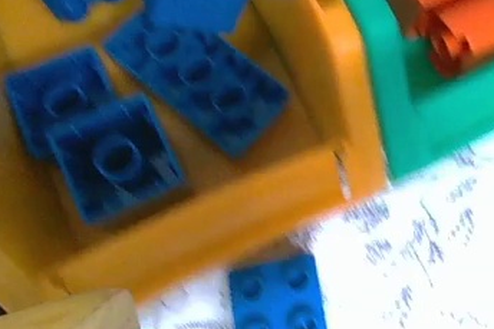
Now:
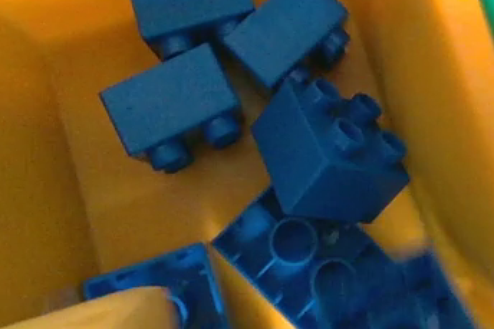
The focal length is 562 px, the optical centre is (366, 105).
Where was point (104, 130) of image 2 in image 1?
[20, 0]
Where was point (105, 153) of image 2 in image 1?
[22, 16]
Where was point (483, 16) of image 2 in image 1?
out of view
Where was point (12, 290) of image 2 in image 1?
out of view
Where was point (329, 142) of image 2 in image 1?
out of view
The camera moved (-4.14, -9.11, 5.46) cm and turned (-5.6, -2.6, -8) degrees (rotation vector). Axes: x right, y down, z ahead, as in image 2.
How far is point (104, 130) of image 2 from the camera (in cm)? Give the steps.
Same point in image 1: (20, 0)
Lens distortion: small
Corrected for the turn = (20, 0) rotated by (5.6, 2.6, 8) degrees = (67, -100)
Shift in y = -100 − 130 = -230 px
Pixels from centre = -100 − 105 = -205 px
Depth = (focal length × move down − pixels from centre × move ahead) ÷ shift = (562 × (-9.11) − (-205) × 5.46) ÷ (-230) = (-5119.82 − (-1119.3)) ÷ (-230) = -4000.52 ÷ (-230) = 17.4 cm
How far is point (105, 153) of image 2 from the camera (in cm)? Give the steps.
Same point in image 1: (22, 16)
Lens distortion: small
Corrected for the turn = (22, 16) rotated by (5.6, 2.6, 8) degrees = (68, -84)
Shift in y = -84 − 153 = -237 px
Pixels from centre = -84 − 105 = -189 px
Depth = (focal length × move down − pixels from centre × move ahead) ÷ shift = (562 × (-9.11) − (-189) × 5.46) ÷ (-237) = (-5119.82 − (-1031.94)) ÷ (-237) = -4087.88 ÷ (-237) = 17.2 cm
